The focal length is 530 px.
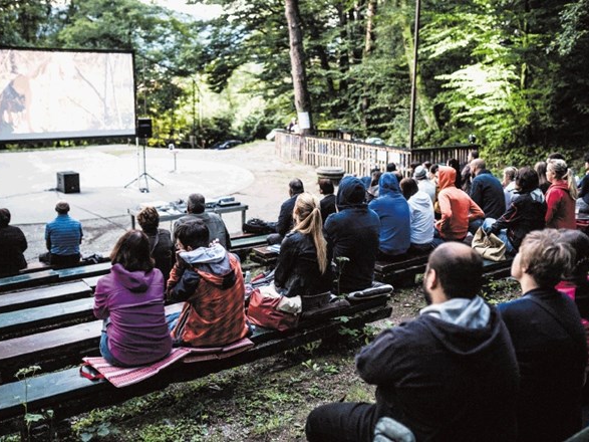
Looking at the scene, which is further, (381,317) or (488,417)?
(381,317)

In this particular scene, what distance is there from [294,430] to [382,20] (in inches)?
736

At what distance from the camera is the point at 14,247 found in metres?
5.93

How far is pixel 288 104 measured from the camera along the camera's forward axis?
85.3ft

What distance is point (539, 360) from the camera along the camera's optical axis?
7.77 ft

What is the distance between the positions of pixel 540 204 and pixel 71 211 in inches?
350

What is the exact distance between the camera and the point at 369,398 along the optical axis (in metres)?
3.79

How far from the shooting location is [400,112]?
20.4m

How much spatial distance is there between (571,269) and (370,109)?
20.3 m

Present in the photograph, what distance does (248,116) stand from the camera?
106 ft

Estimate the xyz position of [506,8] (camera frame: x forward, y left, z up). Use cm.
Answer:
(1420, -559, 560)

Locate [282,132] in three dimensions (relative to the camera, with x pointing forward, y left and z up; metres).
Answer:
(20.00, 0.45, 3.33)

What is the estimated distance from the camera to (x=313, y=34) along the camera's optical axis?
2424 cm

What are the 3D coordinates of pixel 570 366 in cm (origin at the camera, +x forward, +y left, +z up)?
(239, -122, -64)

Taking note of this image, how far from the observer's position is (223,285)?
370cm

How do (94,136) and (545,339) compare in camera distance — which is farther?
(94,136)

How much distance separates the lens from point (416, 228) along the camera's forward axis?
630 cm

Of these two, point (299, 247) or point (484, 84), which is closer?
point (299, 247)

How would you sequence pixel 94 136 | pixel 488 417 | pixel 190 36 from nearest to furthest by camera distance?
1. pixel 488 417
2. pixel 94 136
3. pixel 190 36

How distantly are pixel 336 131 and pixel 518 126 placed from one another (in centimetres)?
780

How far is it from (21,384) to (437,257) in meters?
2.55

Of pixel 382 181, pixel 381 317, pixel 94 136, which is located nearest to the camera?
pixel 381 317

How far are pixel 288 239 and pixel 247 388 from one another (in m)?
1.16
